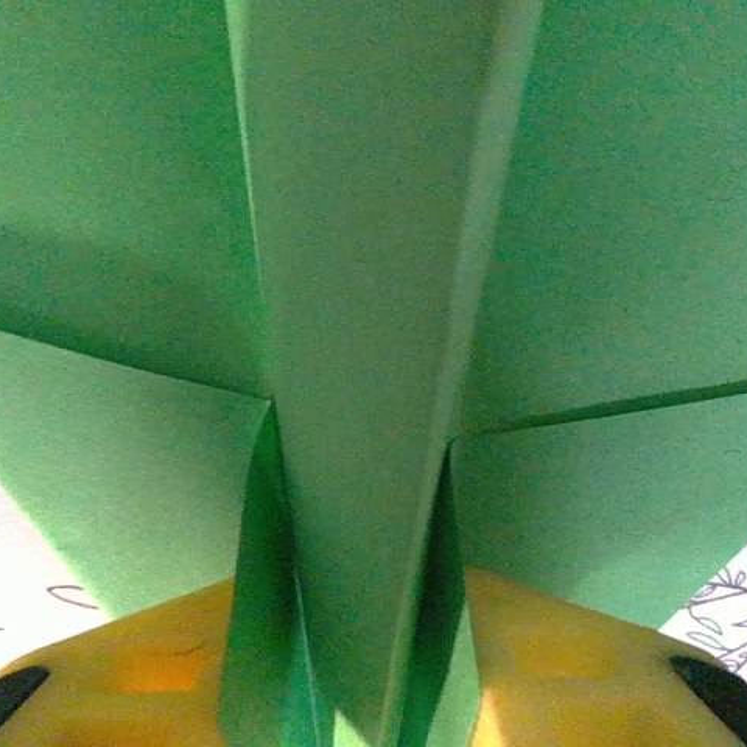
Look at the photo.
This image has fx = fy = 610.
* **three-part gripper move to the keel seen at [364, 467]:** right: 0.0 inches; up: 1.1 inches; back: 0.2 inches
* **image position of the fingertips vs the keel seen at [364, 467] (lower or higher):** lower
